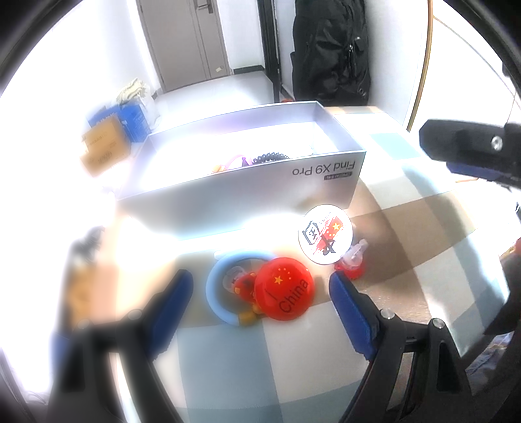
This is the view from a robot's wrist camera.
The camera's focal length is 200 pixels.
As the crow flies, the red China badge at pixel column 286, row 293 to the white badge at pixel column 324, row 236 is 4.8cm.
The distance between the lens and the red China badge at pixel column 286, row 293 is 12.0cm.
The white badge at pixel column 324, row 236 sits 13.6cm from the camera.
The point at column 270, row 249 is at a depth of 15.5cm.
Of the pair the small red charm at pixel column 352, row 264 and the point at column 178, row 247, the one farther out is the point at column 178, row 247.
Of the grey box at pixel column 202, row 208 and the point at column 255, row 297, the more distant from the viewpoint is the grey box at pixel column 202, row 208.
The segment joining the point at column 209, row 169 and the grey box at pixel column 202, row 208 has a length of 7.4cm.
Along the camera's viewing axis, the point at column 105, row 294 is 13.9cm out.
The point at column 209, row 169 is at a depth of 19.7cm.
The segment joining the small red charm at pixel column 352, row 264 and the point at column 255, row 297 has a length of 6.8cm.
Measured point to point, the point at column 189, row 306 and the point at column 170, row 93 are 249.6cm apart.
